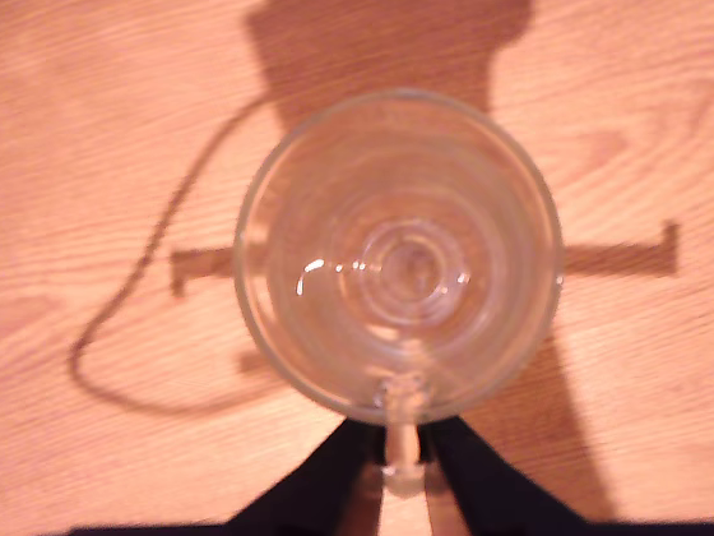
### Tell me how far into the scene the spot at pixel (219, 414) sits, measured from the camera. Tell me briefly.
23.7 cm.

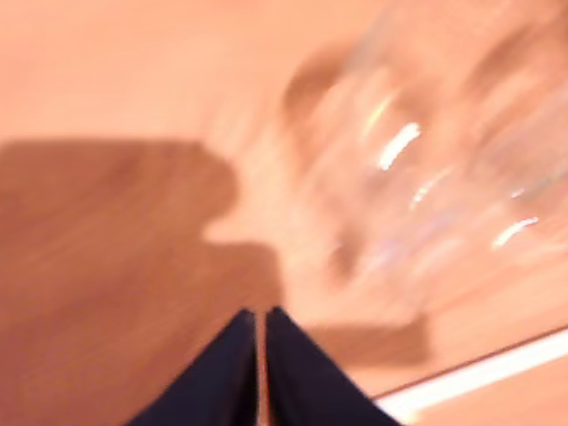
### Tell me how far into the scene the blurred cups at pixel (469, 164) sits, measured from the camera. Tell me briefly.
30.4 cm.

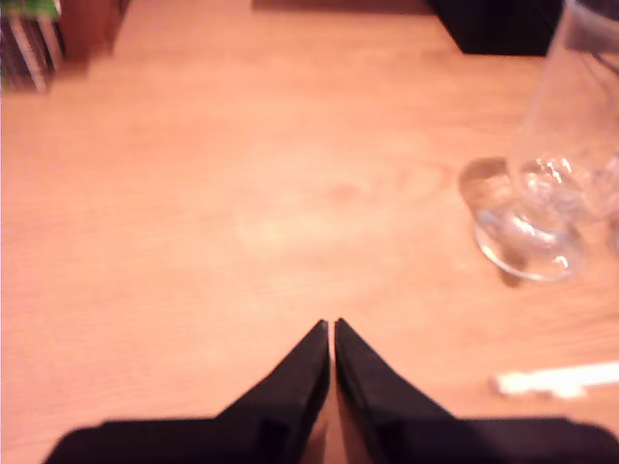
### Tell me how far into the scene the spot at pixel (100, 166) sits, measured from the camera. Tell me briefly.
24.9 cm.

